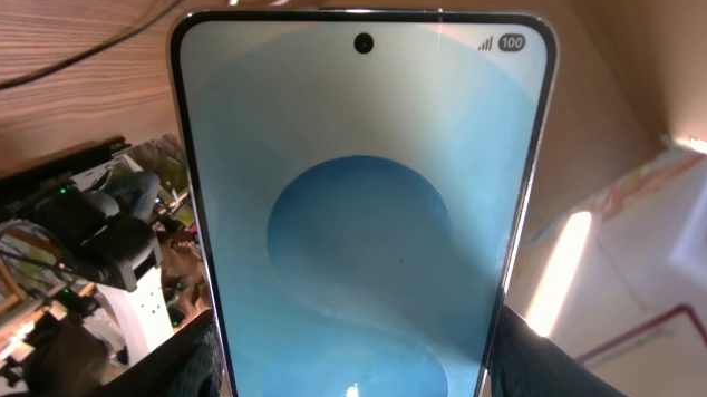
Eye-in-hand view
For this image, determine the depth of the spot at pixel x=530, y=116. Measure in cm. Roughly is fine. 7 cm
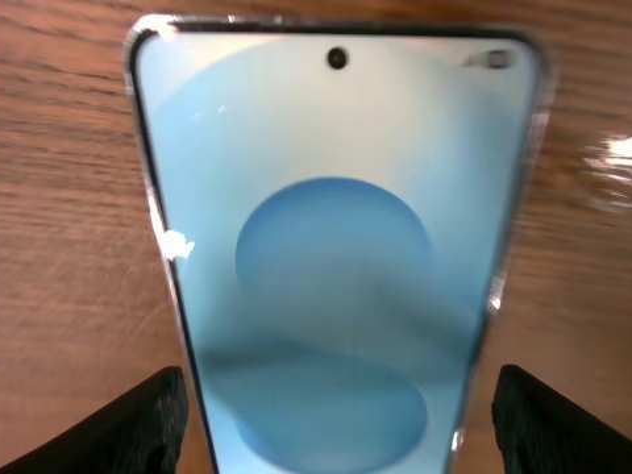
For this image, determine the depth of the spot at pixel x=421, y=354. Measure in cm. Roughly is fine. 11 cm
